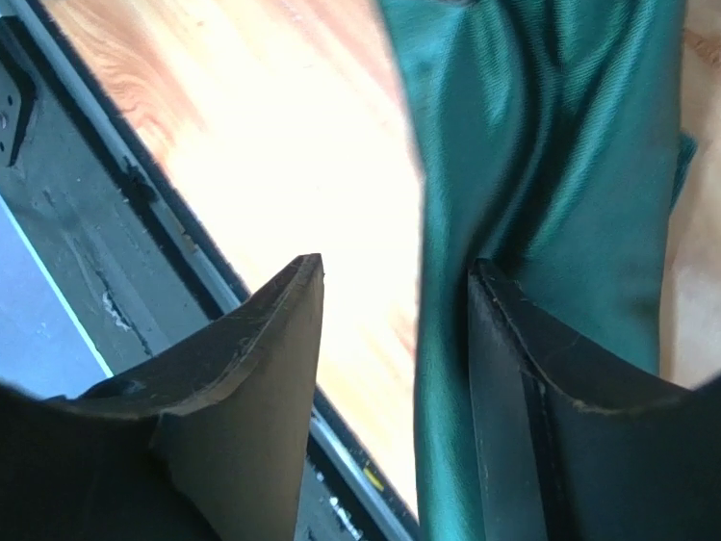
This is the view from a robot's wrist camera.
what depth is the cloth @ (x=538, y=67) at
A rough figure will do.
approx. 15 centimeters
Which side would I find the cloth @ (x=538, y=67) on relative to my fingers, left or right?
right
